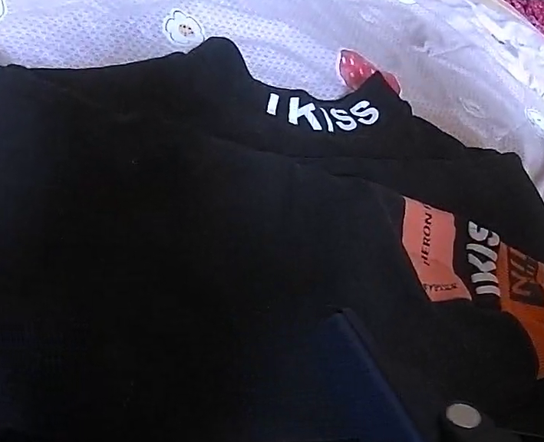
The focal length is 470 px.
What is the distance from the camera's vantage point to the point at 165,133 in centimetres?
20.1

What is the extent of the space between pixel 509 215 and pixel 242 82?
0.656 ft

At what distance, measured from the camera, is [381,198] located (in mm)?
246

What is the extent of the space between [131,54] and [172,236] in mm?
142

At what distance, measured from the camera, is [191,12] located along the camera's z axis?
1.031 ft

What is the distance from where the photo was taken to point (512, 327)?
223 millimetres

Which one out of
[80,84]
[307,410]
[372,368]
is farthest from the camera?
[80,84]

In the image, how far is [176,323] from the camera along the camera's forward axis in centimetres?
15.5

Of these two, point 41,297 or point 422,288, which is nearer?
point 41,297

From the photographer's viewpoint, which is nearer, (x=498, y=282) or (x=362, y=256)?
(x=362, y=256)

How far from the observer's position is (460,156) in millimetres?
331

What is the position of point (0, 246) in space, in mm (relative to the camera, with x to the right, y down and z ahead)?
(-88, 9, 136)

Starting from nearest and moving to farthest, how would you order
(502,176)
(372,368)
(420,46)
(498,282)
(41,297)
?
(372,368), (41,297), (498,282), (502,176), (420,46)

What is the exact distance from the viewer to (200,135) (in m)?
0.21

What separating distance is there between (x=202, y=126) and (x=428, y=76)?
294 millimetres

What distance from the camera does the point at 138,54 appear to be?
262 mm

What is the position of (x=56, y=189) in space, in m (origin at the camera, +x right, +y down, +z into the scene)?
(-0.077, -0.011, 0.158)

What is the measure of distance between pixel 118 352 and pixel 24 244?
4.8cm

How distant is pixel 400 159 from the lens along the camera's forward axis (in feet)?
0.96

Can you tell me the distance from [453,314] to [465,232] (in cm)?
6.6

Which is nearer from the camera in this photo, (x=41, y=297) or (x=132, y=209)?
(x=41, y=297)

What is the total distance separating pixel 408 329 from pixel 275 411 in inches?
2.97

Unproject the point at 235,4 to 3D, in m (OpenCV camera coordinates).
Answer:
(-0.023, -0.173, 0.354)
